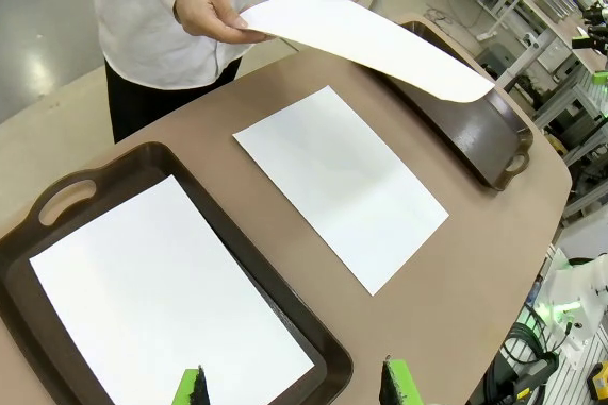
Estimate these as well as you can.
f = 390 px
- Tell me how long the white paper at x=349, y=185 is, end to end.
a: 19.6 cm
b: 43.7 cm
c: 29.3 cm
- c
